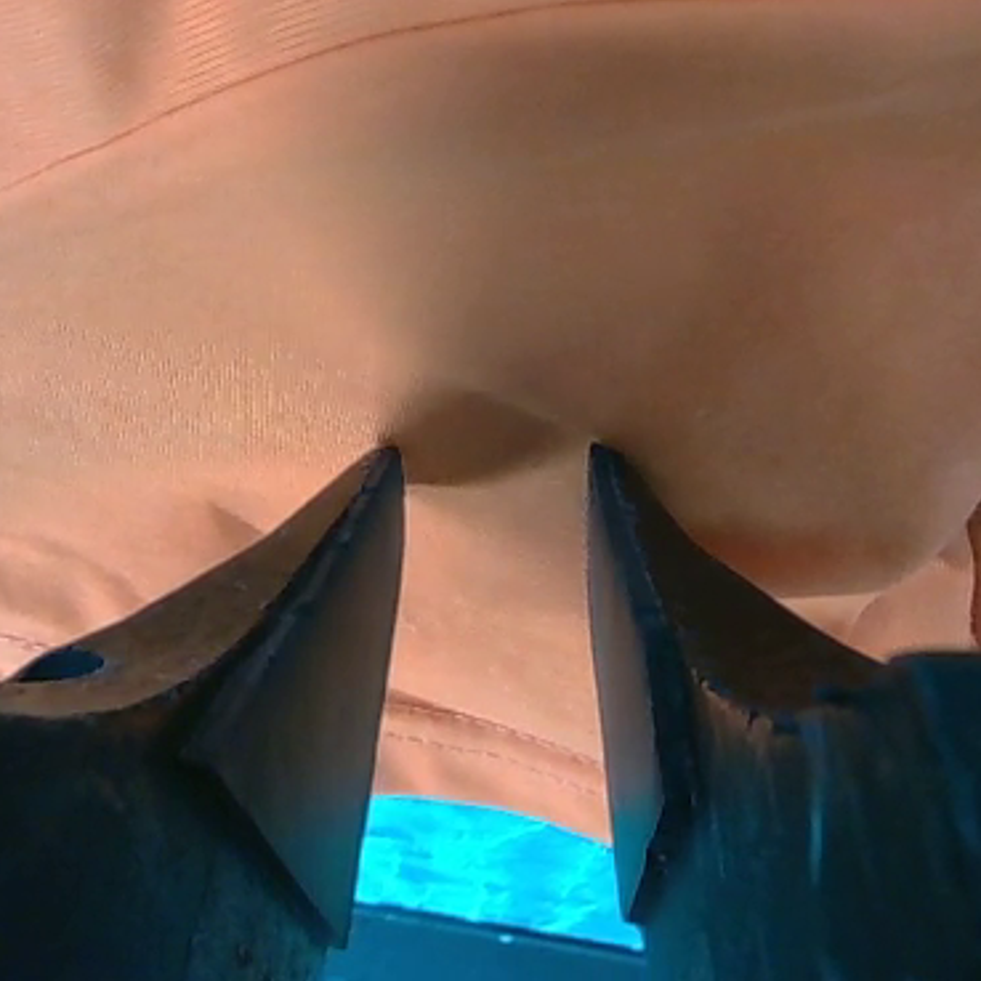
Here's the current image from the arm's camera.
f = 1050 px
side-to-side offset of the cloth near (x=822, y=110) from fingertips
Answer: Roughly 3.5 cm to the right for the cloth near (x=822, y=110).
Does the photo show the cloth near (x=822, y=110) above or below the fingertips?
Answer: In the photo, the cloth near (x=822, y=110) is above the fingertips.
